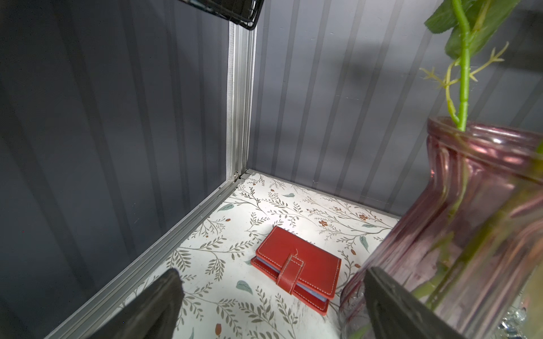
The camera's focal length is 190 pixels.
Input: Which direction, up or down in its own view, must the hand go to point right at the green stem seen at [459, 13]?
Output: Up.
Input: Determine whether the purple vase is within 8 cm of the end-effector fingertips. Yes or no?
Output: No.
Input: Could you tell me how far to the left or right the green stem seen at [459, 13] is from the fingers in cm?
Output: Right 14.0 cm.
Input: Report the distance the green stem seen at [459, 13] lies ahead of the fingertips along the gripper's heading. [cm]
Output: 11.3 cm.
